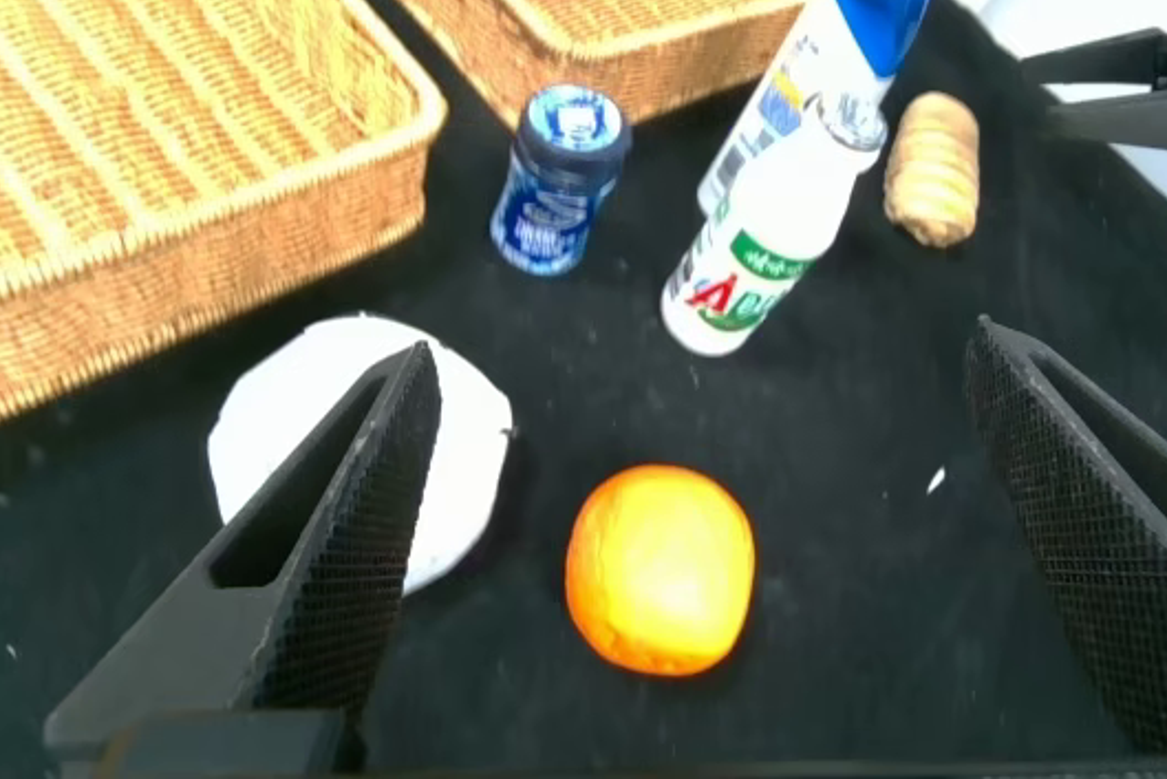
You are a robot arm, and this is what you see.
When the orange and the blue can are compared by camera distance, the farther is the blue can.
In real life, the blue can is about 0.091 metres long.
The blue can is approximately 0.043 metres in width.
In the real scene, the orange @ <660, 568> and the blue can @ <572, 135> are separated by 0.184 metres, point to point.
